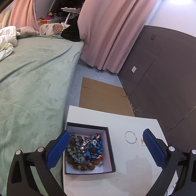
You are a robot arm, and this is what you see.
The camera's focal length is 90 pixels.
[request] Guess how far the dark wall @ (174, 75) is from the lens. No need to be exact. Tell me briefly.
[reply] Estimated at 627 millimeters.
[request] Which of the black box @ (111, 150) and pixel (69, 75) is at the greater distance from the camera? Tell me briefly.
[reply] Pixel (69, 75) is further.
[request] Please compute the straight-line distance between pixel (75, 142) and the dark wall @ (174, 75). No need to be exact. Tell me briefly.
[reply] My estimate is 930 millimeters.
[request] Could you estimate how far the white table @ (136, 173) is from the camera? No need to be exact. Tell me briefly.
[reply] 192 millimeters, roughly.
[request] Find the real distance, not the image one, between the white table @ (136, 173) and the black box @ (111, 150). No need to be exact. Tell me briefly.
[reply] Just about 137 millimeters.
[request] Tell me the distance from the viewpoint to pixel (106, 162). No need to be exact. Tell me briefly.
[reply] It's roughly 182 millimeters from the lens.
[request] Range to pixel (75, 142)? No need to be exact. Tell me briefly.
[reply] 201 millimeters or so.
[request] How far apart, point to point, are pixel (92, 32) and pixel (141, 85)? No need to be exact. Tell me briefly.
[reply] Roughly 1104 millimeters.
